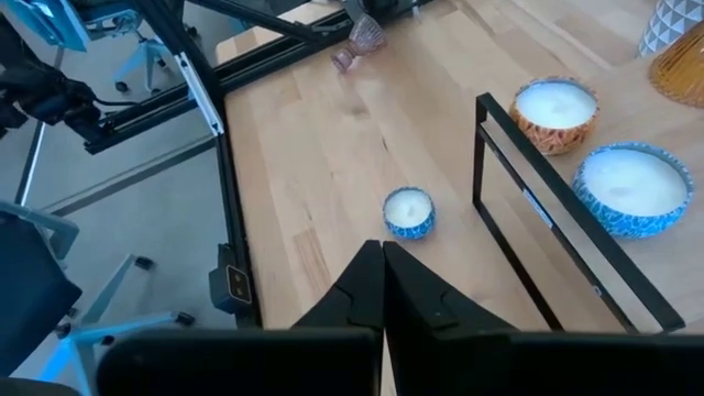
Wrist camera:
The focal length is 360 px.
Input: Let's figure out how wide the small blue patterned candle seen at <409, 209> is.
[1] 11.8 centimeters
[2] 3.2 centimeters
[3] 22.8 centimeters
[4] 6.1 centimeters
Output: 4
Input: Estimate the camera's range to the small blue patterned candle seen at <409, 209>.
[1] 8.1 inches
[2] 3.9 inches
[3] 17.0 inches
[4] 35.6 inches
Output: 3
